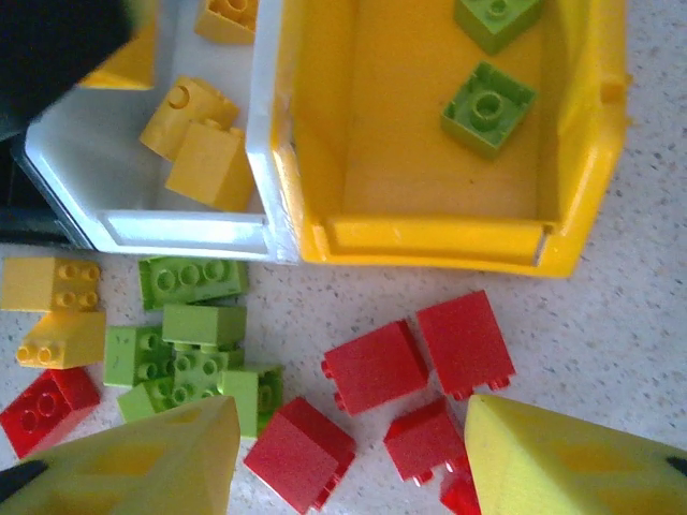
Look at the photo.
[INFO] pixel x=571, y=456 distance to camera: 7 cm
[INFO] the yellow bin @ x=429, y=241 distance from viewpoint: 18 cm
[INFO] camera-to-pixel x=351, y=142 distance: 23 cm
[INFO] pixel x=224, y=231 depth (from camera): 20 cm
